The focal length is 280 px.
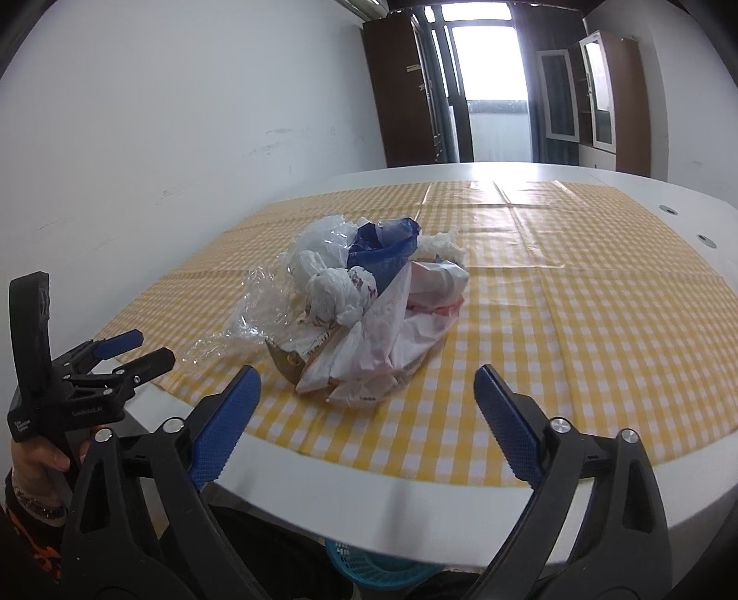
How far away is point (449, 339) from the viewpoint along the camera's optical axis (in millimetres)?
247

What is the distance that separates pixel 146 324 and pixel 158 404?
23.4 cm

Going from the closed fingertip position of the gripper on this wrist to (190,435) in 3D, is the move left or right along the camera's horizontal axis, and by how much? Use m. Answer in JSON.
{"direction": "left", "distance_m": 0.053}

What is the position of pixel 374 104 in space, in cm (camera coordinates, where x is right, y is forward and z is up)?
(6.0, 203.7, 161.2)

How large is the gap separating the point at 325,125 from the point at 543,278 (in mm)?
1515

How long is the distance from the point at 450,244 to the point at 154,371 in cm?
35.3

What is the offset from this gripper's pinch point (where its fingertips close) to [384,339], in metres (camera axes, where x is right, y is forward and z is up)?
(0.010, 0.049, 0.008)

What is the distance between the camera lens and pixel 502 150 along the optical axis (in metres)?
2.903

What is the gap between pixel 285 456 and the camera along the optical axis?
0.175 meters

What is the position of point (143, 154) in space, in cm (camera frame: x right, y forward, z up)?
(-61.2, 52.4, 37.9)

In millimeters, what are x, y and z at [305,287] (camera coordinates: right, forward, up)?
(-56, 253, 5)

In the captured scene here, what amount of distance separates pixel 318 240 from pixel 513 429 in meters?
0.247

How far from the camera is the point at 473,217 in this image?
48.6cm

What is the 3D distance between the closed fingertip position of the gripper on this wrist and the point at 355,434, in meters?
0.085

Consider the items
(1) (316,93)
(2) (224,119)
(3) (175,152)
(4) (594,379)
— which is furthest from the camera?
(1) (316,93)

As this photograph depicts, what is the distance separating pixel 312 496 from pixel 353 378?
0.087 metres

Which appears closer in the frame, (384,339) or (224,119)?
(384,339)

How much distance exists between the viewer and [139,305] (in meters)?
0.471

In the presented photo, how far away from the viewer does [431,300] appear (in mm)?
211

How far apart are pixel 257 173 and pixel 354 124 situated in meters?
1.113

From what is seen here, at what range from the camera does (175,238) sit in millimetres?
674

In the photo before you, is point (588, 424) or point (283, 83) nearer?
point (588, 424)

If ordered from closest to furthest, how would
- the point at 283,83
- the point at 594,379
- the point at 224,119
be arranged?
the point at 594,379 < the point at 224,119 < the point at 283,83

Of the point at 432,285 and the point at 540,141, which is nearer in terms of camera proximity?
the point at 432,285

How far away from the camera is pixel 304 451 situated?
0.177 meters

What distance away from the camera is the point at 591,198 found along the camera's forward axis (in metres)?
0.506

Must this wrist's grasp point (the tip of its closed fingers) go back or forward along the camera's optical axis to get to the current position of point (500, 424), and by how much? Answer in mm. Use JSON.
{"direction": "back", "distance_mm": 44}
